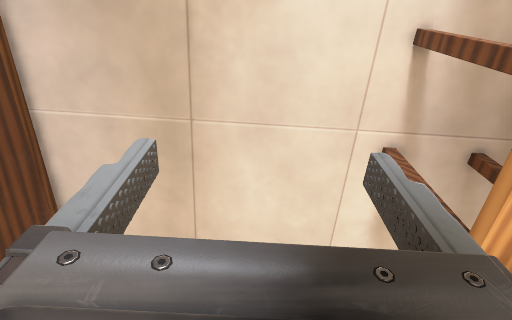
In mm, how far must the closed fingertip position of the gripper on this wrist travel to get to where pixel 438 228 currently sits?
86

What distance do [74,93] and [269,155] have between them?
1.961 feet

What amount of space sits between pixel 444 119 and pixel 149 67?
34.03 inches

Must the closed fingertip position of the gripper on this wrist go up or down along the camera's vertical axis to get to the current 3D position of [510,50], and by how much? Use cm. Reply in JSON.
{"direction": "up", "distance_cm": 17.8}

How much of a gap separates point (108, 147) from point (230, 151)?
15.06 inches

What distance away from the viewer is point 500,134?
36.57 inches

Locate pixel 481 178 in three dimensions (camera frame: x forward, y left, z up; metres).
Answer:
(1.002, -0.737, -0.060)

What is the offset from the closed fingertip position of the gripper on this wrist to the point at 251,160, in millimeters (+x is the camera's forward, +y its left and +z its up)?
(815, 18, 0)

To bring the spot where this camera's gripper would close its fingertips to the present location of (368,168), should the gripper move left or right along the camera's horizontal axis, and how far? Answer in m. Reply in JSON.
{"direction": "right", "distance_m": 0.055}

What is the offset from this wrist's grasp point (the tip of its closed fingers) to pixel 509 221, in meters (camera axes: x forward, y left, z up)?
(0.317, -0.394, -0.095)

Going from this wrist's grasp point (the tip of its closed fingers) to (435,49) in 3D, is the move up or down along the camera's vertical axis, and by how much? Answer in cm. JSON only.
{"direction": "up", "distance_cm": 25.5}

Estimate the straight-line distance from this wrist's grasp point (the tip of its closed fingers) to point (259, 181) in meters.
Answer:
0.855

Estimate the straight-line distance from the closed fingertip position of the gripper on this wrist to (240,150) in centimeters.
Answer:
80.1

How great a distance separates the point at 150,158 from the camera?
5.94 inches

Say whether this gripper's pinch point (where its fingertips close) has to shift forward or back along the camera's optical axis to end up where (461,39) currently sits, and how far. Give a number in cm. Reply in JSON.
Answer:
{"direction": "forward", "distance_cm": 45.3}

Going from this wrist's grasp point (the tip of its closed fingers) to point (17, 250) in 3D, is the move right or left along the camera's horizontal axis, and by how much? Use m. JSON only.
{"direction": "left", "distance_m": 0.067}

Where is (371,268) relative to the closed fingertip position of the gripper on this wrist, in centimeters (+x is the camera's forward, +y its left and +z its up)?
(-9.3, -2.3, -2.4)

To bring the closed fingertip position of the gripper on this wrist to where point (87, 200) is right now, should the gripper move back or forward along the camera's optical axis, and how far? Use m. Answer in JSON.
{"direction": "back", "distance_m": 0.057}

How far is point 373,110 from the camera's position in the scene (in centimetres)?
89.7

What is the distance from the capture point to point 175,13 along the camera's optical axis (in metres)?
0.781
